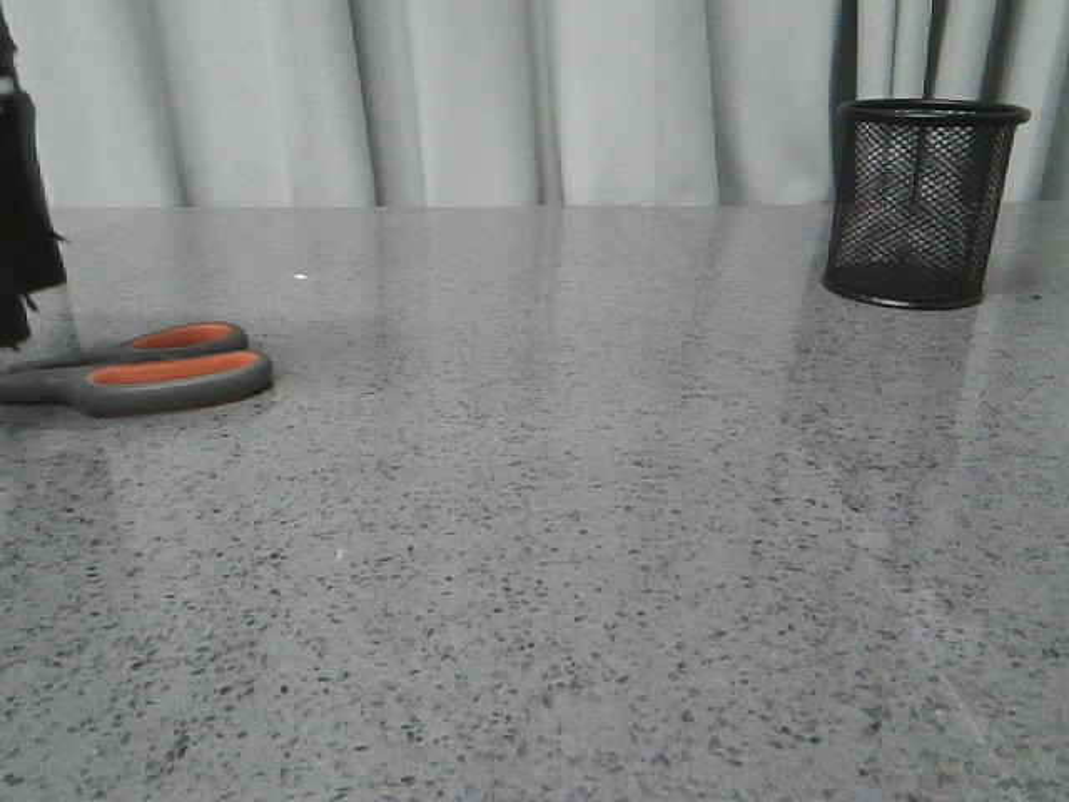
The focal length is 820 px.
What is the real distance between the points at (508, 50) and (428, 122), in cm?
8.3
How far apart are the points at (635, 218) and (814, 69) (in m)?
0.185
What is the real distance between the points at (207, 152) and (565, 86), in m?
0.309
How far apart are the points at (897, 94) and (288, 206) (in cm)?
51.0
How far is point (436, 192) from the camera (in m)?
0.675
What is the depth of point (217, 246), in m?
0.723
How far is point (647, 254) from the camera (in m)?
0.682
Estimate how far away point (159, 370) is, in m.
0.335
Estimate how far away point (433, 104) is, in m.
0.644
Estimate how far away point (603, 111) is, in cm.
65.0
